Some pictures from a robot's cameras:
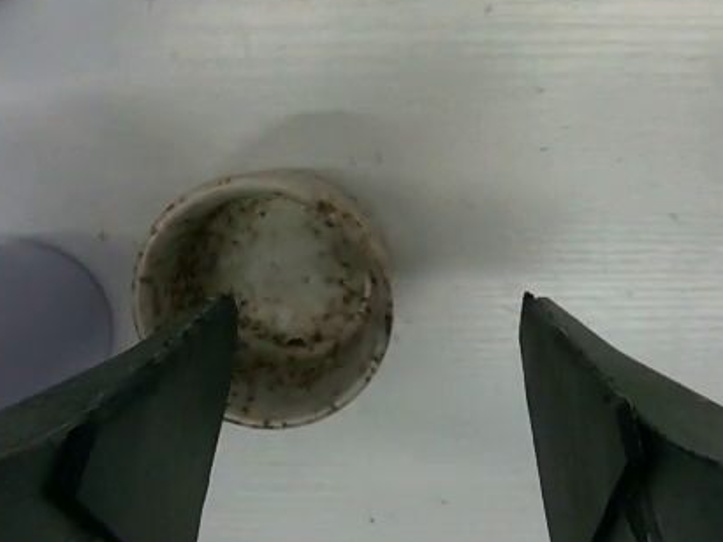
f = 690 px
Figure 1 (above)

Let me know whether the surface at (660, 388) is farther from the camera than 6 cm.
Yes.
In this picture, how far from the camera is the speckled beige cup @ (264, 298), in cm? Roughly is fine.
23 cm.
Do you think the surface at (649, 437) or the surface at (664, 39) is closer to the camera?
The surface at (649, 437).
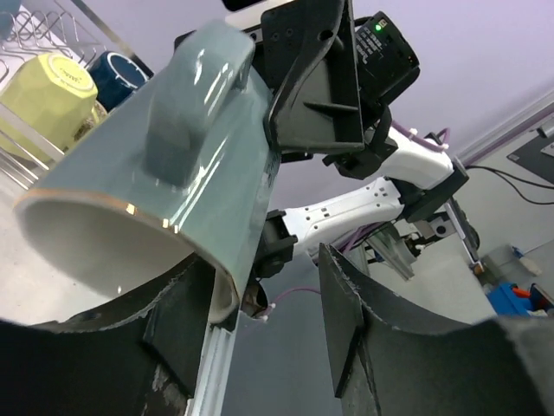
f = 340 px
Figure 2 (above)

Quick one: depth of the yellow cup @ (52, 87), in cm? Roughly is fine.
35 cm.
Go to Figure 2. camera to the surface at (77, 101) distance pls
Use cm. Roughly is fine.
36 cm.
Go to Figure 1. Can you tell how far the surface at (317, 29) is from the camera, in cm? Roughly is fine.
21 cm.
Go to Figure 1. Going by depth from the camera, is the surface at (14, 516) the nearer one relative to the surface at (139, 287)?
Yes.
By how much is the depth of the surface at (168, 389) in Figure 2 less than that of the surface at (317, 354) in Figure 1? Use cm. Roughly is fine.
13 cm.
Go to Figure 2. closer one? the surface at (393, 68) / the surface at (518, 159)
The surface at (393, 68).
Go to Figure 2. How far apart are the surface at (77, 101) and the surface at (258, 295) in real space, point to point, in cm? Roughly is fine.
42 cm.
